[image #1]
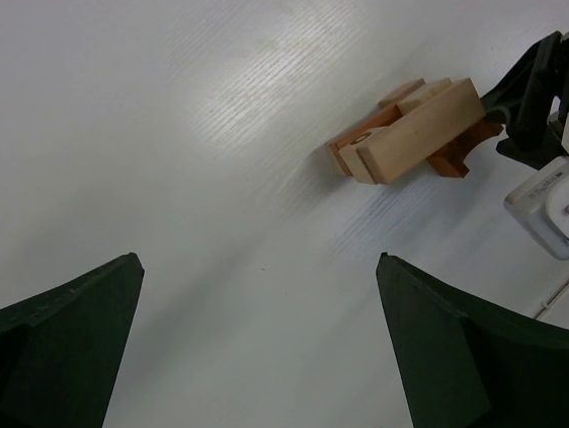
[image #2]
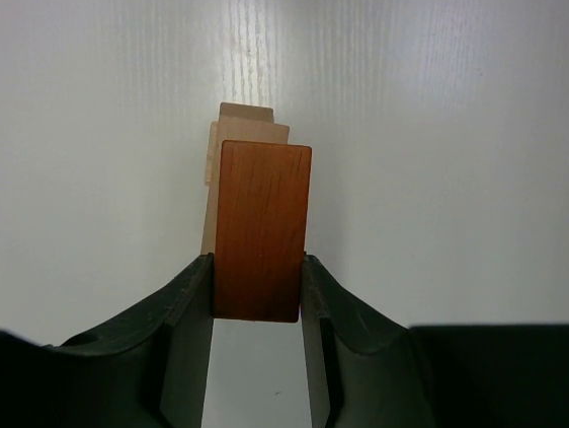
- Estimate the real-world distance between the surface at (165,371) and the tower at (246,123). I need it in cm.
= 11.2
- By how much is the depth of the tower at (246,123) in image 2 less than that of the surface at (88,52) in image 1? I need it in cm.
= 12.1
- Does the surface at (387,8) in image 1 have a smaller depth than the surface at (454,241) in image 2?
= No.
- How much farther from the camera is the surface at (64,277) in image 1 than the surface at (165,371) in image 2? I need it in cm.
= 22.4
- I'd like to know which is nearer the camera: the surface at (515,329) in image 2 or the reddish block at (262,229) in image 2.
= surface at (515,329) in image 2
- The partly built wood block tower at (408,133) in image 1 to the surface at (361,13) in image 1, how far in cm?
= 13.8
